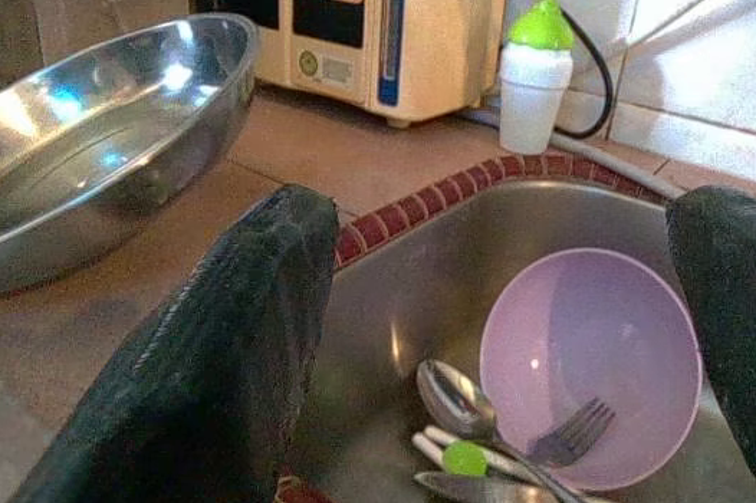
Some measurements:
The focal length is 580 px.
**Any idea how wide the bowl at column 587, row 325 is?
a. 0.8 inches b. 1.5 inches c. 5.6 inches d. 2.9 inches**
c. 5.6 inches

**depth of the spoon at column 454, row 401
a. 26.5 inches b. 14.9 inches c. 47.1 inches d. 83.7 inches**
b. 14.9 inches

